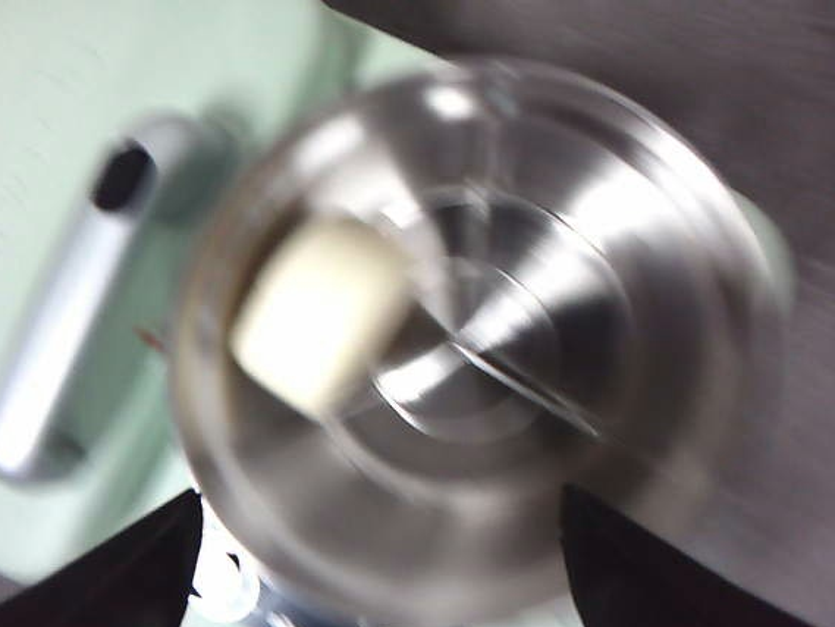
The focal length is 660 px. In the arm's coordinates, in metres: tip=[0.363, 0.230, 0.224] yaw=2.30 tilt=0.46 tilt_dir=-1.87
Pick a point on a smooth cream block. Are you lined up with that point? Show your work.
Smooth cream block: pixel (326, 304)
Where the gripper would land: (453, 445)
Offset right in the picture ≈ -0.029 m
Offset up in the picture ≈ 0.043 m
Picture right, in the arm's axes = (cos(yaw), sin(yaw)) = (cos(2.30), sin(2.30)) = (-0.666, 0.746)
Picture up, in the arm's axes = (-sin(yaw), cos(yaw)) = (-0.746, -0.666)
Move = offset right × picture right + offset up × picture up = -0.029 × (-0.666, 0.746) + 0.043 × (-0.746, -0.666) = (-0.013, -0.050) m
Goal = tip + move = (0.363, 0.230) + (-0.013, -0.050) = (0.350, 0.180) m
Length of the move = √((-0.013)² + (-0.050)²) = 0.052 m
Lined up (within 0.02 m)? 0.052 ≥ 0.02, so no
